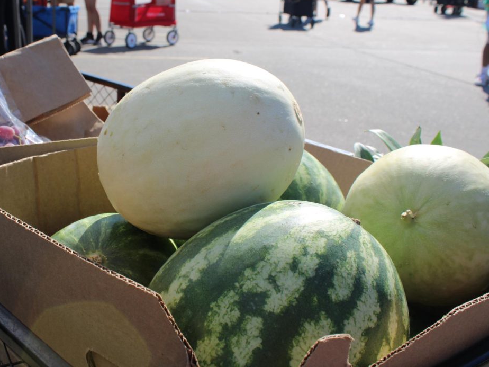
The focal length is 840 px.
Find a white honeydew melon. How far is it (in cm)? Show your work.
Pixel: (199, 145)
Edges: (103, 185), (296, 105)
Apparent size = √((296 - 103)² + (185 - 105)²) = 209 px
Real size ≈ 23.6 cm
Depth = focal length × real size / apparent size = 840 × 23.6 / 209 = 94.9 cm
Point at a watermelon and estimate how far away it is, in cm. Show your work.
Pixel: (117, 245)
Edges: (57, 232), (166, 259)
Apparent size = √((166 - 57)² + (259 - 232)²) = 112 px
Real size ≈ 13.8 cm
Depth = focal length × real size / apparent size = 840 × 13.8 / 112 = 103.5 cm
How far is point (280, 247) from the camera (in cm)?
85.1
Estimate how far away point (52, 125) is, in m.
1.43
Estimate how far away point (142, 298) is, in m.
0.75
